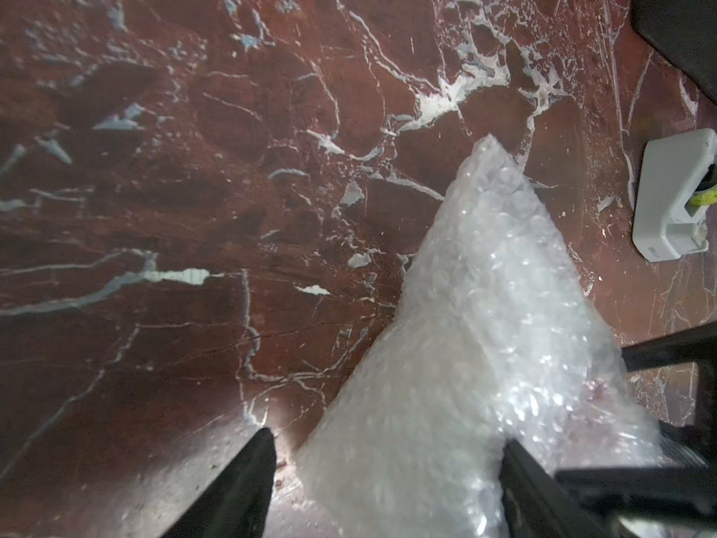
point <295, 49> z distance from camera (mm) = 144
measured depth of point <447, 56> (mm) = 185
real distance point <416, 101> to point <446, 175> (mm) = 44
point <102, 192> observed depth (mm) = 113
